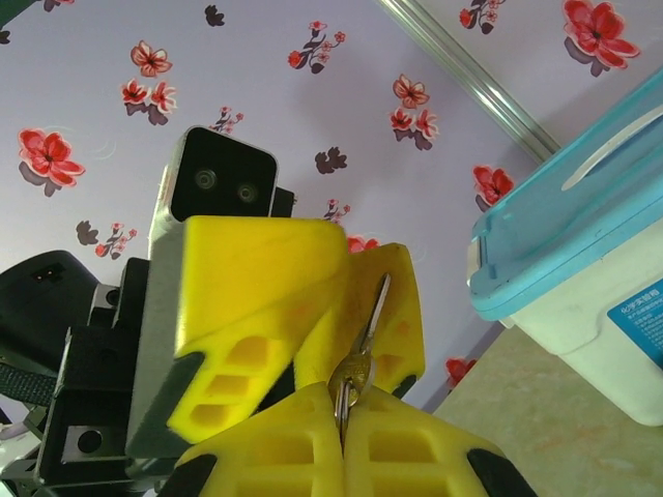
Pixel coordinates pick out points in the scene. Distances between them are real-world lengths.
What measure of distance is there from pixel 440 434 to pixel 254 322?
4.0 centimetres

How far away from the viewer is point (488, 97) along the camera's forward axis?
74.6 cm

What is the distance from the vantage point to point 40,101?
0.661 meters

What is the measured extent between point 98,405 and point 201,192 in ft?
0.271

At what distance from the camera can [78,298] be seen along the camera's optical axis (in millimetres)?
191

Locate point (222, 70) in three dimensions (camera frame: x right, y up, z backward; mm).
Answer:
(-197, 314, -706)

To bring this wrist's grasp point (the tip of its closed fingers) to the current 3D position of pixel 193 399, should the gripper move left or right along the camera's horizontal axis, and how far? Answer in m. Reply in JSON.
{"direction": "left", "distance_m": 0.032}

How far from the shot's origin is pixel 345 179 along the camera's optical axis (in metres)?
0.715

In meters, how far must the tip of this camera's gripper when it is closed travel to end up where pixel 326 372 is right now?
0.010

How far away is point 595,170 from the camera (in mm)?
335

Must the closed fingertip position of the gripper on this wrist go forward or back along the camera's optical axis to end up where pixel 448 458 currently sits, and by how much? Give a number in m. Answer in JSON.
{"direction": "back", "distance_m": 0.031}

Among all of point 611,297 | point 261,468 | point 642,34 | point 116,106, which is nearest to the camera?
point 261,468

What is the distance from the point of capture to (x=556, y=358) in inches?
19.14

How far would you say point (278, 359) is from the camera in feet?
0.289

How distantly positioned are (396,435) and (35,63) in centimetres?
85.4

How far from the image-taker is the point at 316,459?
0.062m

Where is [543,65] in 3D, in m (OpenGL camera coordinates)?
(0.335, 0.294, -0.640)

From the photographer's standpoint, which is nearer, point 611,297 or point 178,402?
point 178,402

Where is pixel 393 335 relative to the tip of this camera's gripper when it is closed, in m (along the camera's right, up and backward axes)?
(0.012, 0.015, -0.005)

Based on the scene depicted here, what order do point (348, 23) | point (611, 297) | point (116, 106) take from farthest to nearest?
point (348, 23), point (116, 106), point (611, 297)

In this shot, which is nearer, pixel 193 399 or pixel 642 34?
pixel 193 399

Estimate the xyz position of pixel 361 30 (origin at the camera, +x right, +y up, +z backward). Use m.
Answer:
(0.049, 0.407, -0.745)

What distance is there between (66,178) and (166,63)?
0.256m

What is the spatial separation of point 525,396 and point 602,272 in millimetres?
264

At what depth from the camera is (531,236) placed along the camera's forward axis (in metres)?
0.336

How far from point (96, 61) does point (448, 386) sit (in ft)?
2.695
